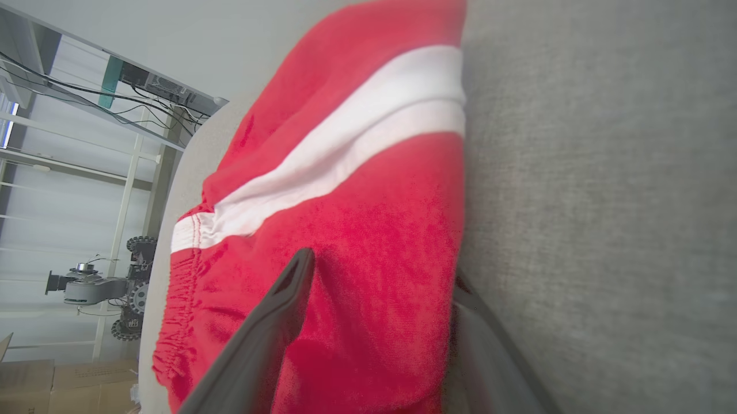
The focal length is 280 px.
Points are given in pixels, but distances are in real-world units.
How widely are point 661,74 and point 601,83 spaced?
12 mm

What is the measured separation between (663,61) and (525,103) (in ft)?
0.10

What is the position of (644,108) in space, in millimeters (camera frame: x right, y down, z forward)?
(61, -27, 60)

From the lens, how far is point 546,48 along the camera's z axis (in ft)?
0.26

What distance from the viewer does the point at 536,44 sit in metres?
0.08

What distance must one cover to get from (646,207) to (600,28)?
0.157 feet

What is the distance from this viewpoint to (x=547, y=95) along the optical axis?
7.8 cm

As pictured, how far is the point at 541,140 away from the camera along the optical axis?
78 millimetres

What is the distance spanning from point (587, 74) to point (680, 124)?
2.5 cm

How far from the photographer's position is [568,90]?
0.07 m

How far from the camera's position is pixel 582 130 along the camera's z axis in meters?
0.07

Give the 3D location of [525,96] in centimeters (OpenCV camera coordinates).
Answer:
(4.7, -4.0, 8.4)

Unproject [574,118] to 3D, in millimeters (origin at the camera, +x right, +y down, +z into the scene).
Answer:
(54, -29, 72)

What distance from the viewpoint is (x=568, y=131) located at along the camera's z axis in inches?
2.88

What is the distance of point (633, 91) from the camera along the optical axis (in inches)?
2.43

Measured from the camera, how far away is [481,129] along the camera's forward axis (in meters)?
0.09

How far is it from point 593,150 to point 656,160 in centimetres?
1.3
